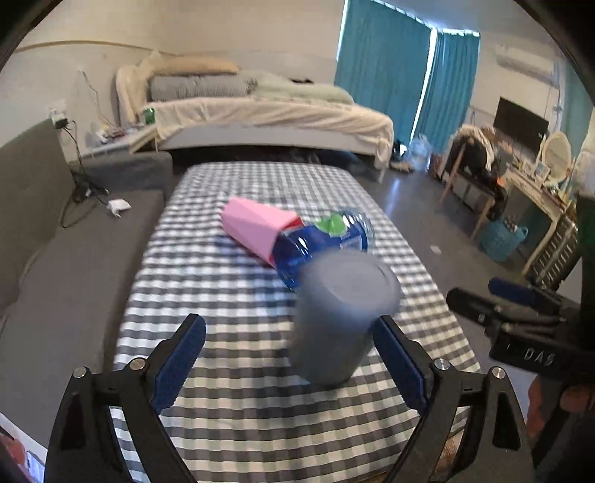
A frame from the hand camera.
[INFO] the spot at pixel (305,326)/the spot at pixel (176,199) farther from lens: The spot at pixel (176,199).
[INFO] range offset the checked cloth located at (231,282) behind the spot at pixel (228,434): 118 mm.
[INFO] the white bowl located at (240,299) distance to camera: No white bowl in this image.
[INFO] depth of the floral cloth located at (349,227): Not in view.
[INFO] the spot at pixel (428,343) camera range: 210 mm.
